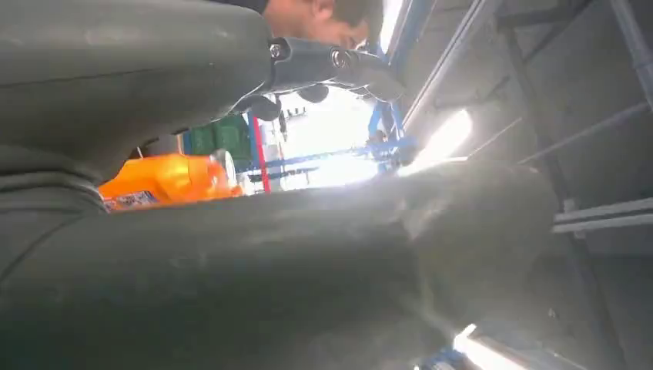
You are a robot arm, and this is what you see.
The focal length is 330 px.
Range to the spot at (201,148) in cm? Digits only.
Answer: 213
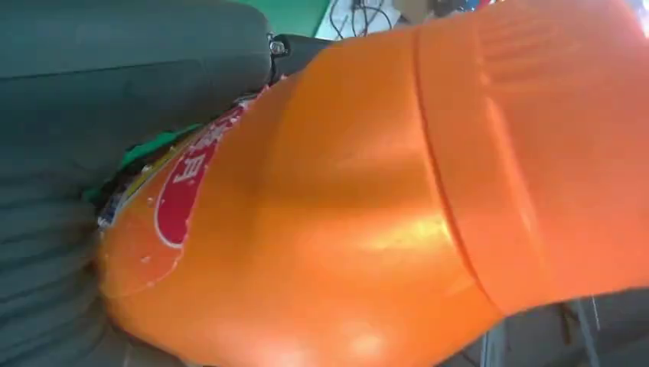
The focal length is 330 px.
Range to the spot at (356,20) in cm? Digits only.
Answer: 88
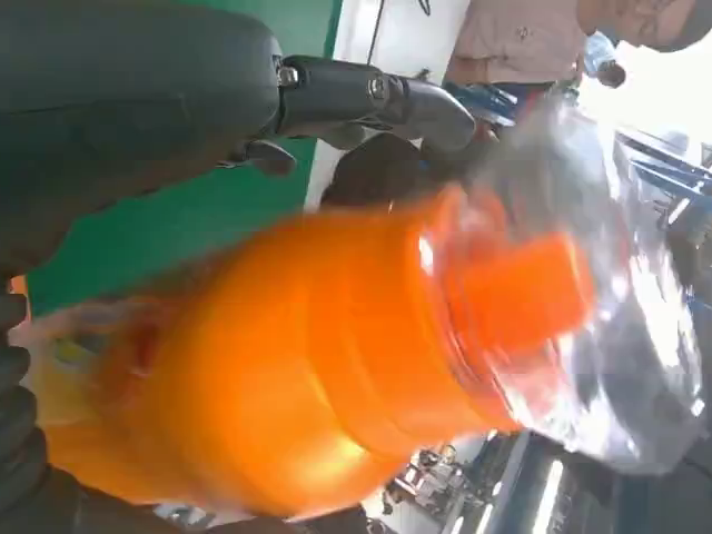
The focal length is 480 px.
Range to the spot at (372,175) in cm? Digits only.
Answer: 98
